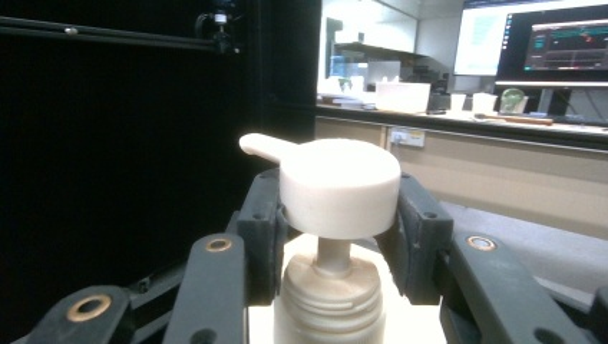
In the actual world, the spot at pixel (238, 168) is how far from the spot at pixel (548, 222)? Approximately 1.41 m
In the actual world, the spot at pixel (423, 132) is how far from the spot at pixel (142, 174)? Approximately 1.28 m
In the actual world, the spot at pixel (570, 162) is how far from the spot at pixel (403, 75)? Approximately 3.78 m
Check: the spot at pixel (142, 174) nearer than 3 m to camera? Yes
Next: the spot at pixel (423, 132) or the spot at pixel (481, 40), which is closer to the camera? The spot at pixel (423, 132)
